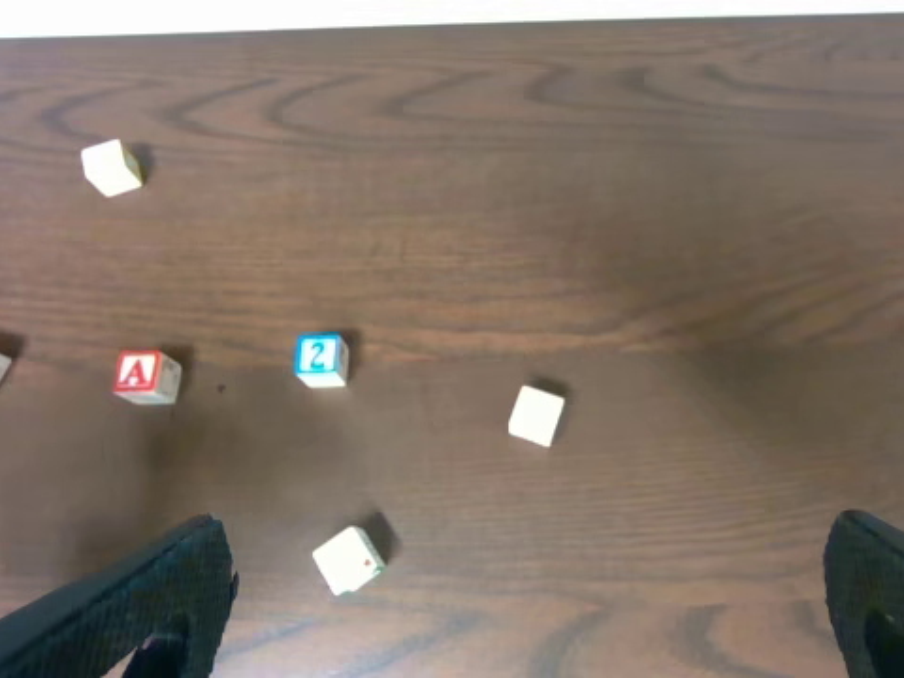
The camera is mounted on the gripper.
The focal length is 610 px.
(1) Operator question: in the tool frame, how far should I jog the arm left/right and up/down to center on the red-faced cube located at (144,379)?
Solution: left 10.4 inches / down 5.2 inches
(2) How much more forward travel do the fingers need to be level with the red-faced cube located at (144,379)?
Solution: 11.8 inches
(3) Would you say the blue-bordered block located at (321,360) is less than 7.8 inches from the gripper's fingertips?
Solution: no
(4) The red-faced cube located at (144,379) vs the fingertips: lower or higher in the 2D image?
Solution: higher
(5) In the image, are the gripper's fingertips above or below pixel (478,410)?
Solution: below
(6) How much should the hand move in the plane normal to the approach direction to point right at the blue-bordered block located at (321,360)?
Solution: left 5.5 inches / down 4.9 inches
